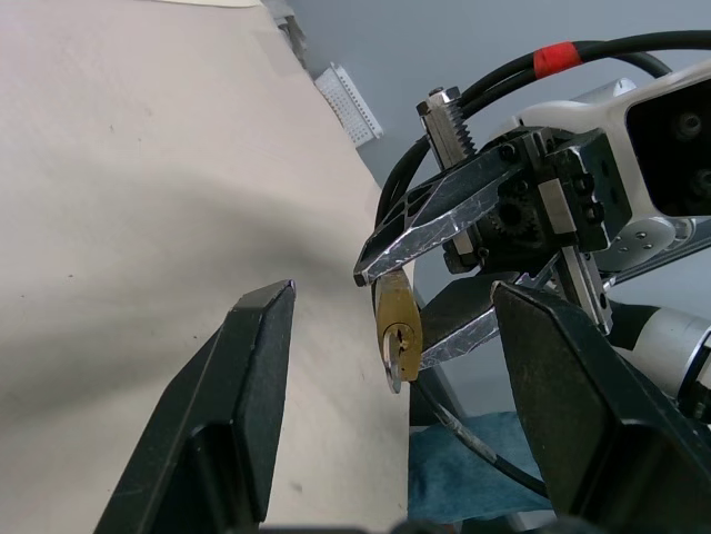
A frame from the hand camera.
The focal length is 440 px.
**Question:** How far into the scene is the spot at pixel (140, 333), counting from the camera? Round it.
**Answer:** ~17 cm

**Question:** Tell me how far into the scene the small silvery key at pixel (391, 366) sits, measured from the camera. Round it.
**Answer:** ~11 cm

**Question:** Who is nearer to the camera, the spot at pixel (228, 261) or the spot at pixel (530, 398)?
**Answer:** The spot at pixel (530, 398)

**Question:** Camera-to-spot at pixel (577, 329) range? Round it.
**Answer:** ~7 cm

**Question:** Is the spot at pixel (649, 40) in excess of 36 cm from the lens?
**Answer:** No

